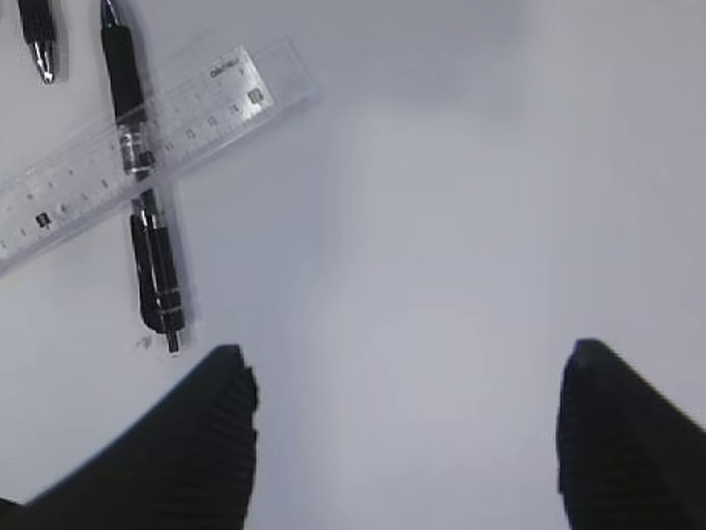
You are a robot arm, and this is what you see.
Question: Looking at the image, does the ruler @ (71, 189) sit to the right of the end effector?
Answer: no

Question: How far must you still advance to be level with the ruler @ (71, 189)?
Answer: about 182 millimetres

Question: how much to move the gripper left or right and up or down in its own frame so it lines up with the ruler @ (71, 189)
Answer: 129 millimetres to the left, 46 millimetres down

